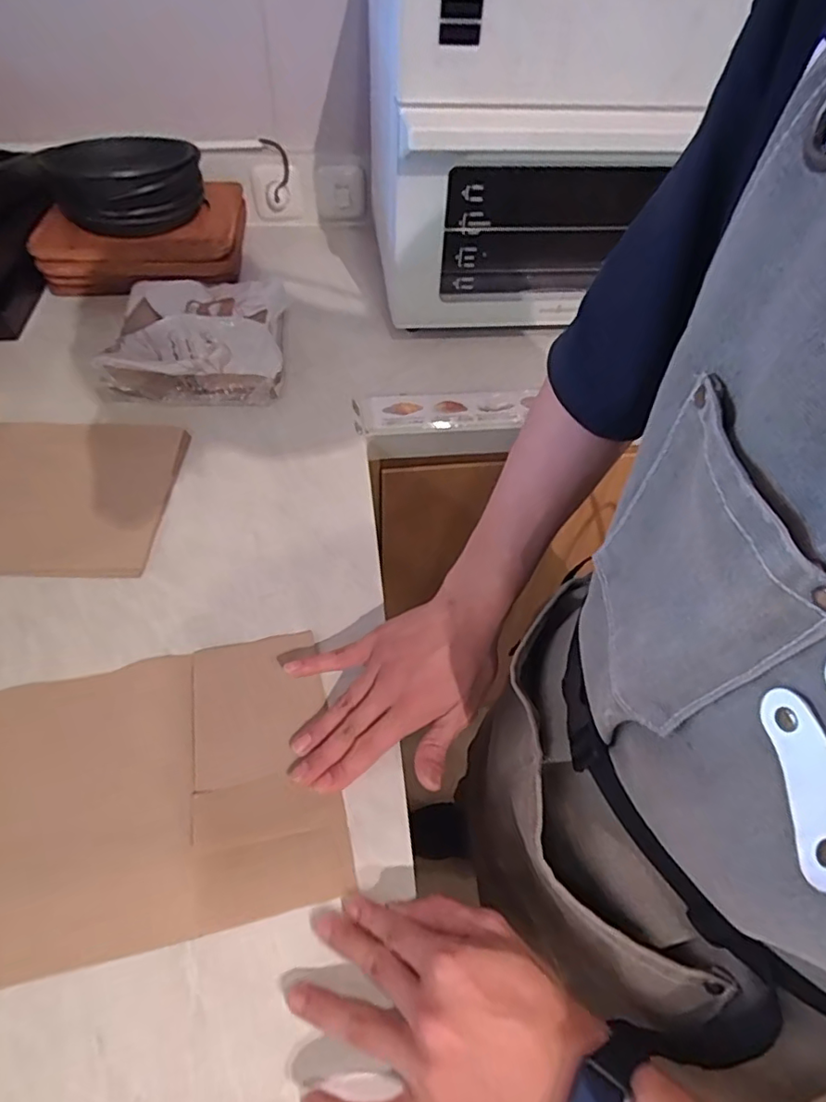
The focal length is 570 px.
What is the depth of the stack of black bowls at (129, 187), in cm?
81.6
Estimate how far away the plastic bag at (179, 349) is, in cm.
72.5
